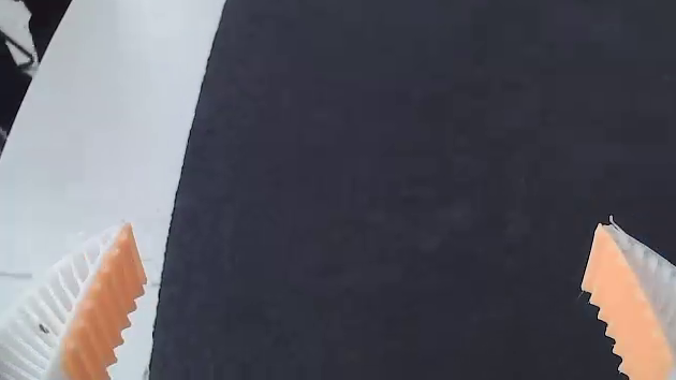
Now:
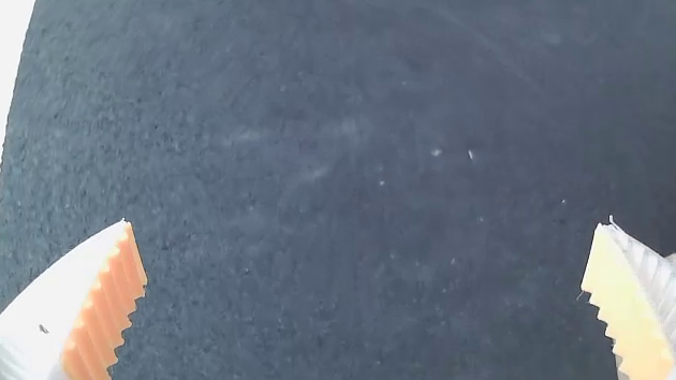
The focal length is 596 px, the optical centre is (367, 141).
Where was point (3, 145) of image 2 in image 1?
[173, 216]
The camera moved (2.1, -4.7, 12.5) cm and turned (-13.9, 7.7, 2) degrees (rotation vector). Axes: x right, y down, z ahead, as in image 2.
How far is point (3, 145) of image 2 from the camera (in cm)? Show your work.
Match in image 1: (173, 216)
Lens distortion: too large to triangulate
Estimated depth ≈ 33.9 cm
